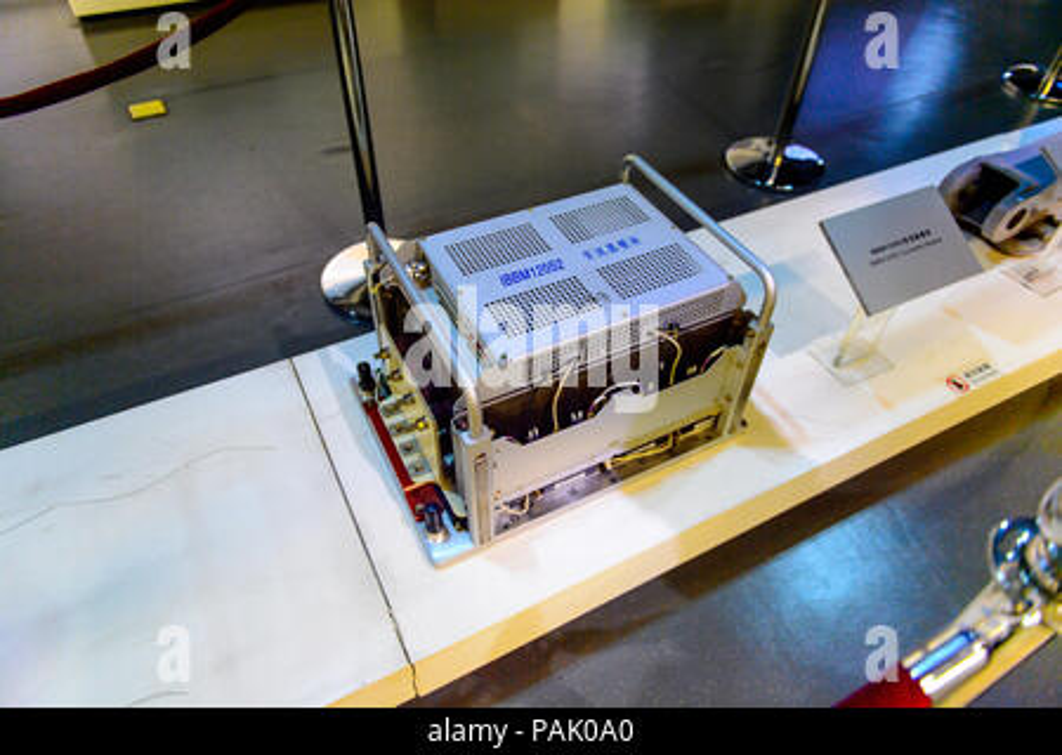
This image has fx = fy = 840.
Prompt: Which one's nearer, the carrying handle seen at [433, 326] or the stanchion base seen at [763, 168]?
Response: The nearer one is the carrying handle.

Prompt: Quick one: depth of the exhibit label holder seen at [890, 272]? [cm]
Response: The depth is 163.9 centimetres.

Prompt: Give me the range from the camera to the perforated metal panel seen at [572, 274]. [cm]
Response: 142.2 centimetres or so.

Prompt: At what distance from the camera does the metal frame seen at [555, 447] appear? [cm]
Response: Estimated at 145.8 centimetres.

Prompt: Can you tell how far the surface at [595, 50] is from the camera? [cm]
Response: Close to 356.0 centimetres.

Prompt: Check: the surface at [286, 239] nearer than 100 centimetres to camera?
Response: No.

